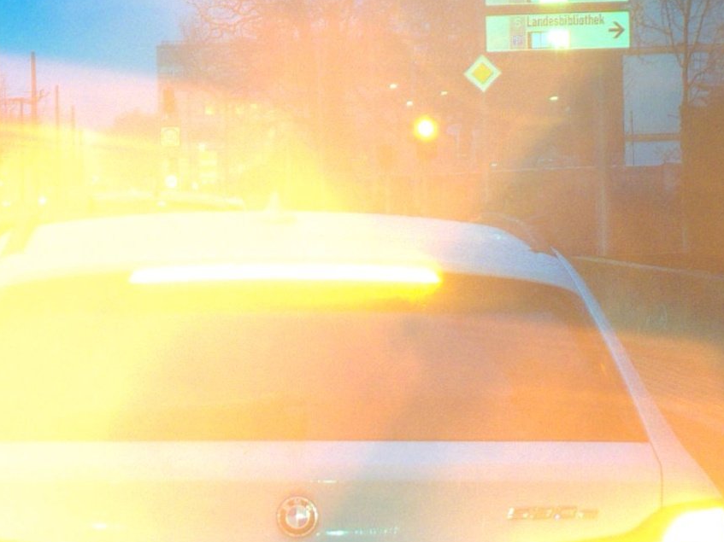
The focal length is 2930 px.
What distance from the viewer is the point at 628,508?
5.05 m

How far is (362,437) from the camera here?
503cm

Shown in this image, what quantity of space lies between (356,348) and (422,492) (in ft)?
0.88

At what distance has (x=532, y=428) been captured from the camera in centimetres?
503

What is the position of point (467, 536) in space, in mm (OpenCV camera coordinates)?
(181, 451, 5020)

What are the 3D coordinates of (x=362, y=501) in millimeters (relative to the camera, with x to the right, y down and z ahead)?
(1, 389, 4992)

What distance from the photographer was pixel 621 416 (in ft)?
16.6

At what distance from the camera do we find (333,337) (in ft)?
16.5

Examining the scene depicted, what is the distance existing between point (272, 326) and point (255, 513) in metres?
0.32

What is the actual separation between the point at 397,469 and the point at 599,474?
0.35 meters

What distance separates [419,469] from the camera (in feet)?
16.4

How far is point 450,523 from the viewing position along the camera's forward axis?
5.00m

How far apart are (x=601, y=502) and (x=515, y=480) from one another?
0.50 feet

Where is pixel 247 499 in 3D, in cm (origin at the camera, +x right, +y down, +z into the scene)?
(-19, 39, 499)

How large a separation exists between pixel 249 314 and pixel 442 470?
1.39ft

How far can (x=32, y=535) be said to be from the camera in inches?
195

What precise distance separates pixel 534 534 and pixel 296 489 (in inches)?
16.3

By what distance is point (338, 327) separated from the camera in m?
5.04
